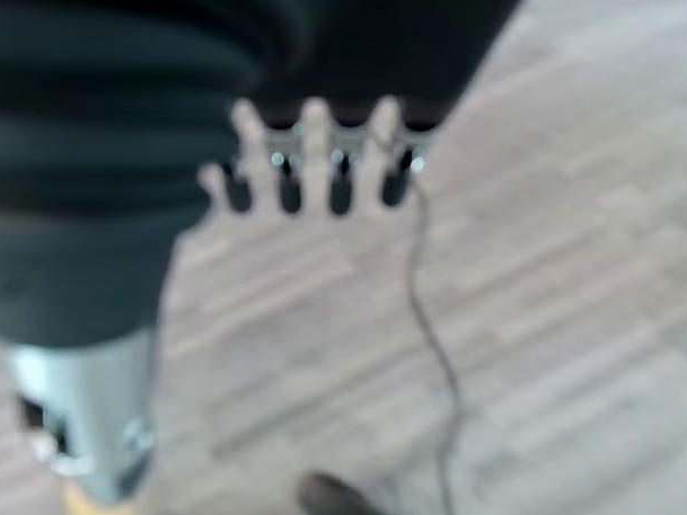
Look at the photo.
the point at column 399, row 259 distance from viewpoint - 674 millimetres
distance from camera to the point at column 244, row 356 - 595 millimetres
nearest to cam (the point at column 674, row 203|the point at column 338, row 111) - The point at column 338, row 111
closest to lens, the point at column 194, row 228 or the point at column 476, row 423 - The point at column 194, row 228
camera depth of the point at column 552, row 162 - 771 millimetres
